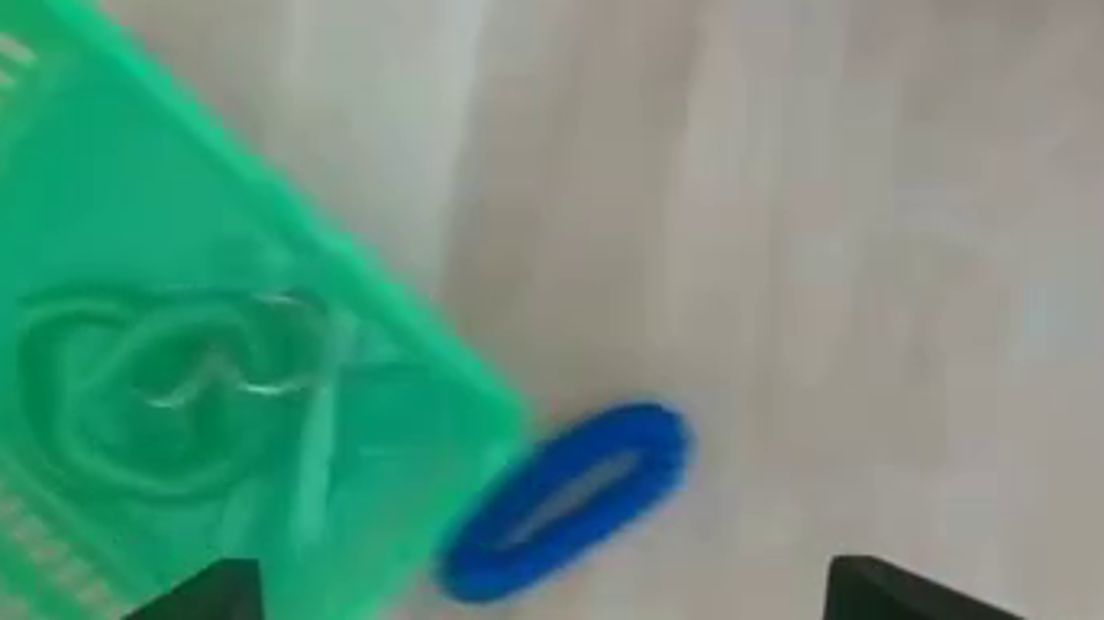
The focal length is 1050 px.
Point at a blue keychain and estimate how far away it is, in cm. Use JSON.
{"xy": [498, 566], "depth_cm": 23.7}
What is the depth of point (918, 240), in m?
0.230
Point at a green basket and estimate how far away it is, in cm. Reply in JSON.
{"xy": [66, 379], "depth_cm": 25.1}
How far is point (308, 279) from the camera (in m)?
0.242
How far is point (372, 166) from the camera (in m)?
0.241
